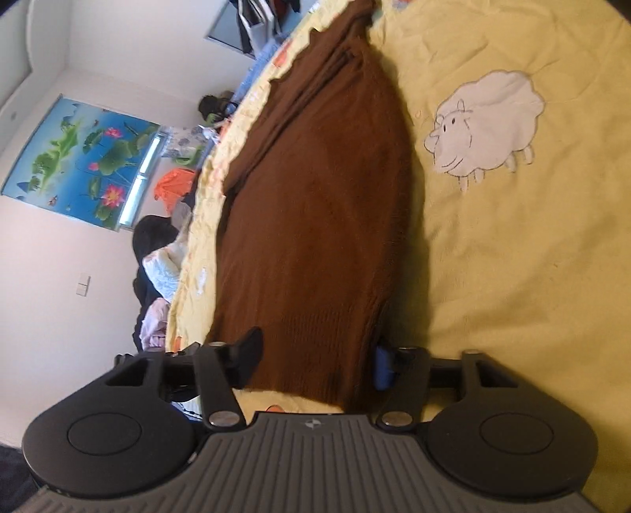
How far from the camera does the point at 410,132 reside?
0.158 metres

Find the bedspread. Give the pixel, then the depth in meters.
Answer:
(532, 257), 0.086 meters

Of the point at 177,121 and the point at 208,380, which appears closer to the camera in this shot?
the point at 208,380

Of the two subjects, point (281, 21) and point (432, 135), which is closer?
point (432, 135)

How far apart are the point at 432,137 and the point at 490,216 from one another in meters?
0.063

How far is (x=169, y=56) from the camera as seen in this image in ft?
7.311

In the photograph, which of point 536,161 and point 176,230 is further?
point 176,230

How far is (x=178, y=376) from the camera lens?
0.082 metres

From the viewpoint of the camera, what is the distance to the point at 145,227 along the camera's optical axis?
110.9 centimetres

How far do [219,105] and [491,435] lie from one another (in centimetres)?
334.8

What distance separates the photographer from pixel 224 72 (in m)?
2.518

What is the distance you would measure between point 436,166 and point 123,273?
2.416 meters

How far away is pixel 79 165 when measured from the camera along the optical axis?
1.965 metres

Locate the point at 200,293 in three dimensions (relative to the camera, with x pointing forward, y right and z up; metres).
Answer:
(0.572, -0.229, -0.055)

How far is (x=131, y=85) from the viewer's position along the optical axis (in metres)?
2.386

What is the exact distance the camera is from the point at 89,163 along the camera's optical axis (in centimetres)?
202.4

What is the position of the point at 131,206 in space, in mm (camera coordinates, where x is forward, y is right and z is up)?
(2194, -1586, 522)

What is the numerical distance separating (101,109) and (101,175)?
85.2 centimetres
